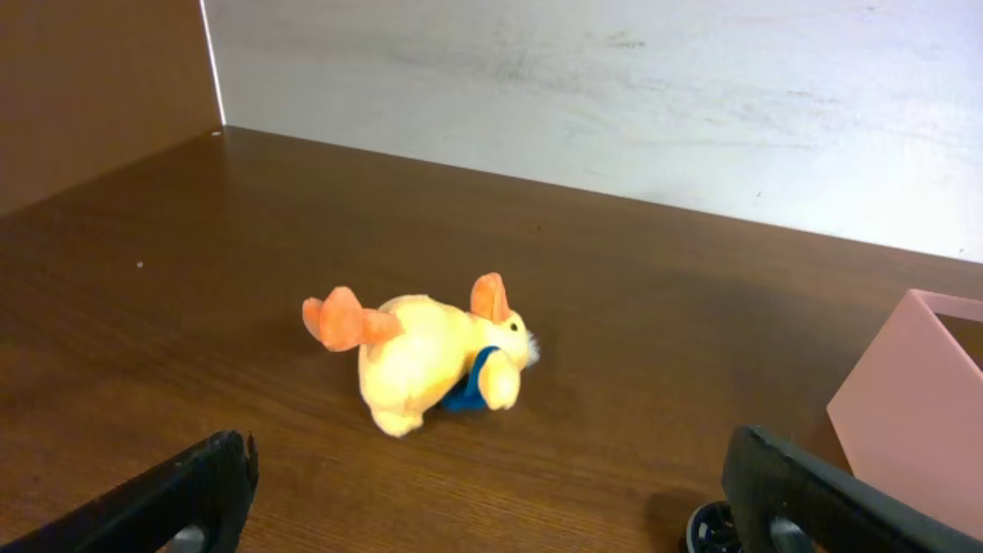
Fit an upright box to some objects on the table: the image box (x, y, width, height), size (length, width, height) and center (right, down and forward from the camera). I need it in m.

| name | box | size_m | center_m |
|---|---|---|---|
| yellow plush toy | [303, 273, 235, 163] | [0.128, 0.062, 0.086] | [-0.029, 0.049, 0.287] |

